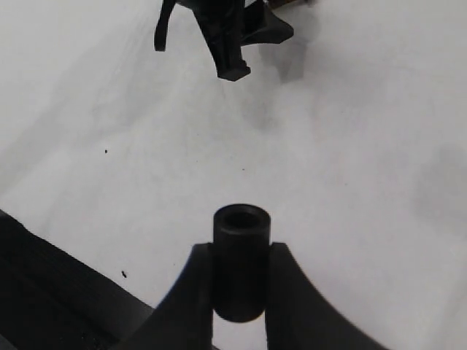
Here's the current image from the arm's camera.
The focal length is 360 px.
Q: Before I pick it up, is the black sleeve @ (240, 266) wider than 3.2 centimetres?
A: No.
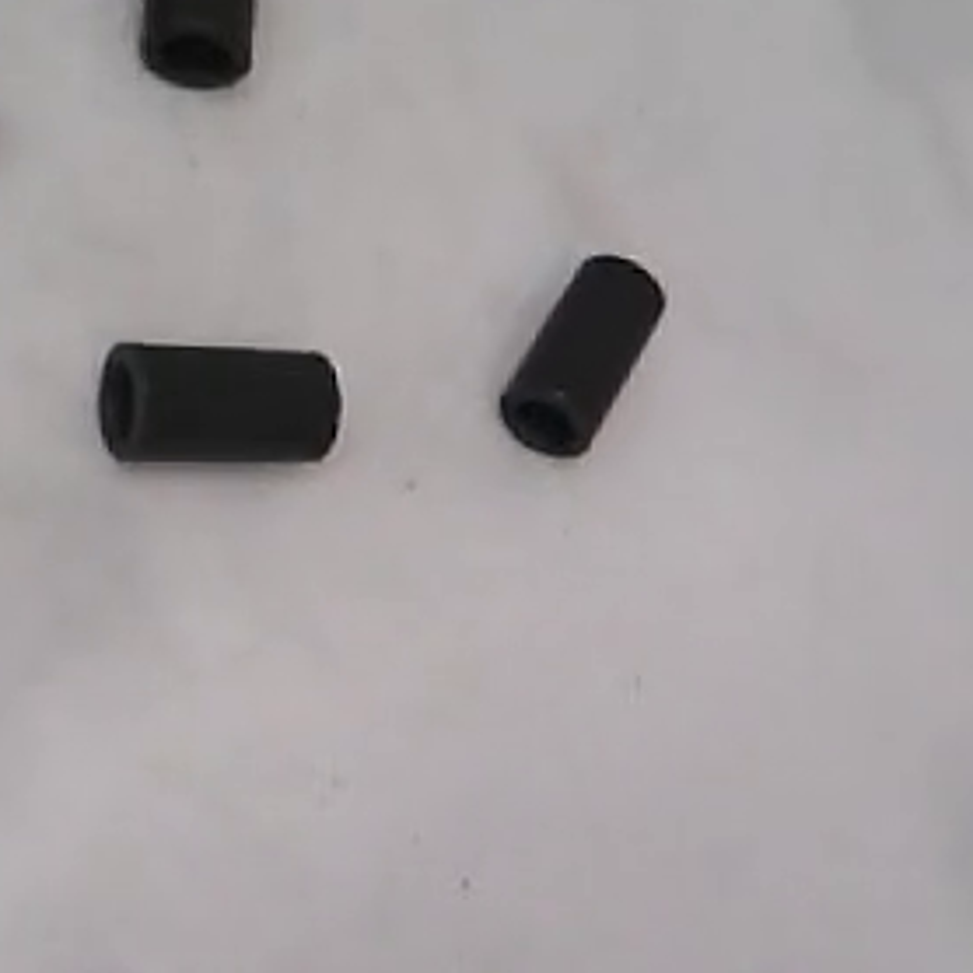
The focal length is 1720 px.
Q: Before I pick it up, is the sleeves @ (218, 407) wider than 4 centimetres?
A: No.
